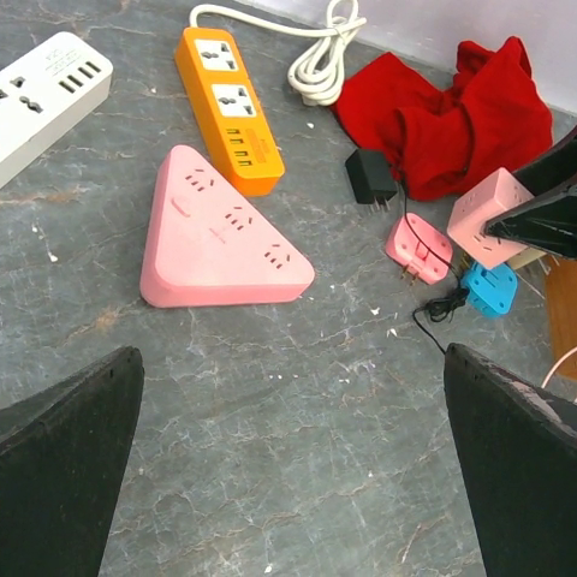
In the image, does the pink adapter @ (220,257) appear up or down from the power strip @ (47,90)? down
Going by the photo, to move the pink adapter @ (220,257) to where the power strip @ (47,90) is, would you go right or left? left
